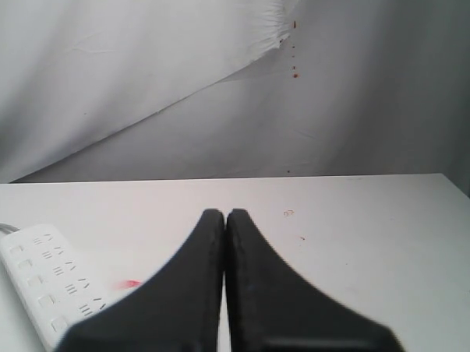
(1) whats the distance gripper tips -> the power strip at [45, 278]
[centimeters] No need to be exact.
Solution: 38 centimeters
